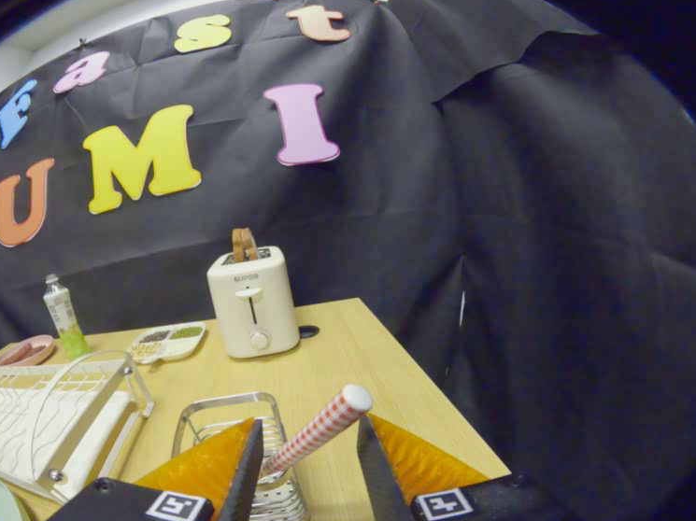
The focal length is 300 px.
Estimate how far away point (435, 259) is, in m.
0.742
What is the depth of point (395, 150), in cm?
64.3
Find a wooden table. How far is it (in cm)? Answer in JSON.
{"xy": [359, 362], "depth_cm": 39.5}
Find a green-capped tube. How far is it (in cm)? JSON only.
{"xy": [63, 316], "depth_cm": 45.2}
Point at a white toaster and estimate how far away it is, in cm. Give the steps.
Location: (253, 304)
Endpoints: (215, 311), (290, 295)
Size in pixels = √((290 − 215)² + (311 − 295)²) = 77 px
Real size ≈ 11.5 cm
Distance from the camera = focal length × real size ÷ size in pixels = 300 × 11.5 ÷ 77 = 44.8 cm
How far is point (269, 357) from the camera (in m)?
0.443
